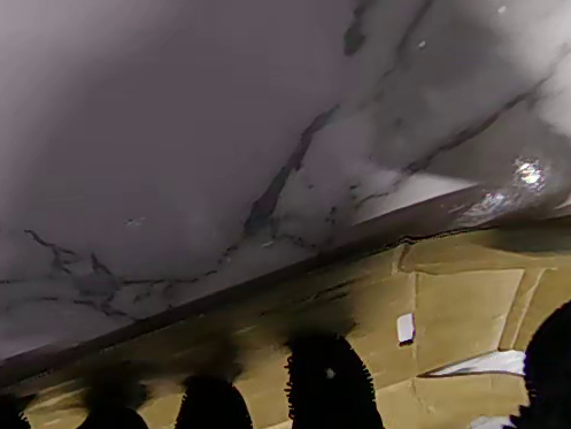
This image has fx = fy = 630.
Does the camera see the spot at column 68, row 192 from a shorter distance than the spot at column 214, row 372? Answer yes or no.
yes
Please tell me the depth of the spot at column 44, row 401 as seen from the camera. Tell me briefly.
Approximately 4.9 inches.
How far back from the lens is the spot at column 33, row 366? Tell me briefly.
Estimated at 4.8 inches.
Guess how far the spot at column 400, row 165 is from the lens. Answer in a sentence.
Its depth is about 4.4 inches.
